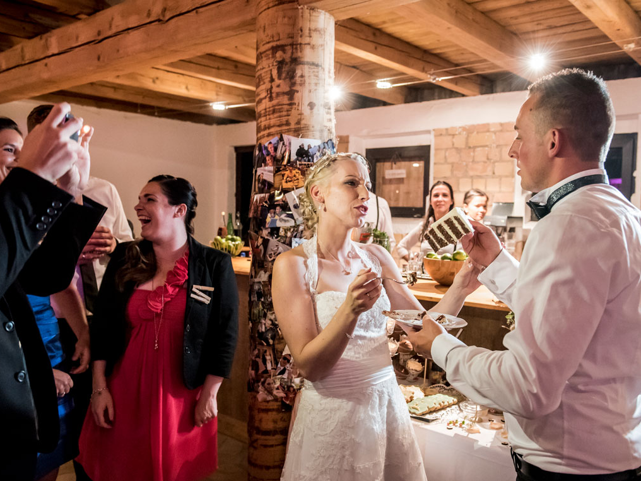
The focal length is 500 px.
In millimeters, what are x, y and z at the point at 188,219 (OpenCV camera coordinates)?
(-650, -104, 2462)

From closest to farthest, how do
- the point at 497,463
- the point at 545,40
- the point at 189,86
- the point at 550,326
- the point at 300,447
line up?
1. the point at 550,326
2. the point at 300,447
3. the point at 497,463
4. the point at 545,40
5. the point at 189,86

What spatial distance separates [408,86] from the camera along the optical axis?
6643 mm

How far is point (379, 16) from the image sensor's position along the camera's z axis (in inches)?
159

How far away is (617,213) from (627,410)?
0.49 meters

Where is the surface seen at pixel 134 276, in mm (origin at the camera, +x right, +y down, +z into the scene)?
(-830, 159, 2227)

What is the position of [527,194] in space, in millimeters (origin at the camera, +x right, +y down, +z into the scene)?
(2322, -521, 5603)

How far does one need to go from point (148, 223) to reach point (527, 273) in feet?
5.64

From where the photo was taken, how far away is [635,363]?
120cm

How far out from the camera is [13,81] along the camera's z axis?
4687 mm

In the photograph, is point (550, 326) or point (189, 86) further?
point (189, 86)

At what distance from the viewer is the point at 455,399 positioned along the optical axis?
104 inches

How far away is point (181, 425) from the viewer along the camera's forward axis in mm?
2200

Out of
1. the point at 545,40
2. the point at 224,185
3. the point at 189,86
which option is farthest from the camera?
the point at 224,185

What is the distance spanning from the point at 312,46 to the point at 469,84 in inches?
153

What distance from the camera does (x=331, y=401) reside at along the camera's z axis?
1.71 meters

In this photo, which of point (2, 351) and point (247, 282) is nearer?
point (2, 351)

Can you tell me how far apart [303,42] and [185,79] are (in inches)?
155

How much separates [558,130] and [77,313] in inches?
81.5

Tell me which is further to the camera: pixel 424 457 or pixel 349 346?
pixel 424 457

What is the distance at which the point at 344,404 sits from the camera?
1.70m

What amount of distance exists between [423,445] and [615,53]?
4.58 meters

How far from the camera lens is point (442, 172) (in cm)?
625
